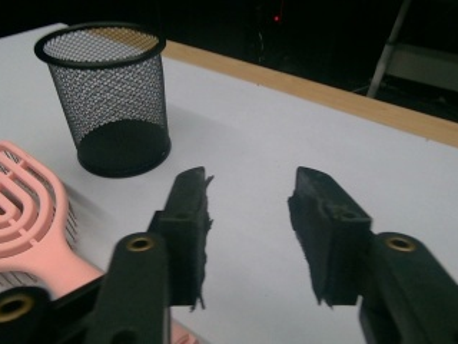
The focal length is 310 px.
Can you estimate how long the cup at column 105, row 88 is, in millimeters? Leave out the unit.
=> 121
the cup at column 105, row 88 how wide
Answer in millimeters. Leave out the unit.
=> 76
